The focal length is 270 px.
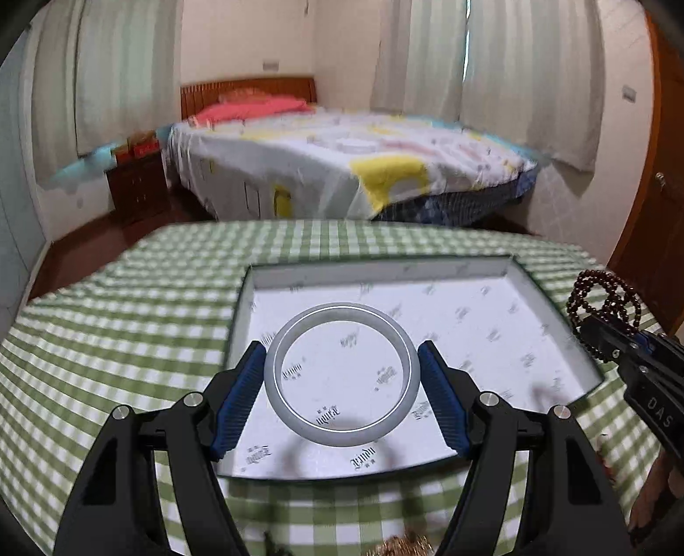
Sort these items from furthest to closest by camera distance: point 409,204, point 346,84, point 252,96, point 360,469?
point 346,84 → point 252,96 → point 409,204 → point 360,469

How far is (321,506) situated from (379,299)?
0.678 feet

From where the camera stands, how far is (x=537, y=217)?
1348mm

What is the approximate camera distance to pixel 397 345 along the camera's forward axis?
12.6 cm

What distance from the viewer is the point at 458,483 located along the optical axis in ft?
0.44

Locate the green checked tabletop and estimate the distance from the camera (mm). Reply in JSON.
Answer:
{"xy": [124, 345], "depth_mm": 209}

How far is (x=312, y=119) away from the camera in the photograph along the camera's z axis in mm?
1270

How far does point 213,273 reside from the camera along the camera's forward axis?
0.33m

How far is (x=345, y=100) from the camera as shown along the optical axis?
2116mm

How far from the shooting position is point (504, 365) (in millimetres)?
212

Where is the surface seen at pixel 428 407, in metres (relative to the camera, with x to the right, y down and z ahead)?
(0.067, 0.100, 0.185)

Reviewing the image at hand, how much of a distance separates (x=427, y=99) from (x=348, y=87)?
925 mm

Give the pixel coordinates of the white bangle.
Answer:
(342, 374)

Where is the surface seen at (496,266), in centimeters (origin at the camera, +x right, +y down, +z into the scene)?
(20.3, -1.5, 31.2)

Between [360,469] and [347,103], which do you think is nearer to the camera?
[360,469]

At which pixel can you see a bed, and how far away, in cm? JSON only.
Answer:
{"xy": [343, 170], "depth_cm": 45.8}

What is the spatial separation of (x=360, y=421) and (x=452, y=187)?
67.4 cm

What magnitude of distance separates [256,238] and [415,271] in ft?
0.84

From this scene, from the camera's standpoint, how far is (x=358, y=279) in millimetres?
297

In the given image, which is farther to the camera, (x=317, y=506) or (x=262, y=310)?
(x=262, y=310)
